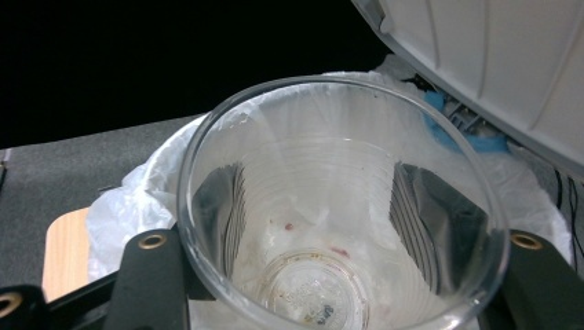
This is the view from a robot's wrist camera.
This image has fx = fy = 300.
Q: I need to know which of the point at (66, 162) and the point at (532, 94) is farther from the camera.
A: The point at (66, 162).
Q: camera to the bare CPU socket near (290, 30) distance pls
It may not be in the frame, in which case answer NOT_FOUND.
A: NOT_FOUND
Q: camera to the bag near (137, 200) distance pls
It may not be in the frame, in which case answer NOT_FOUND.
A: Around 15.1 cm.
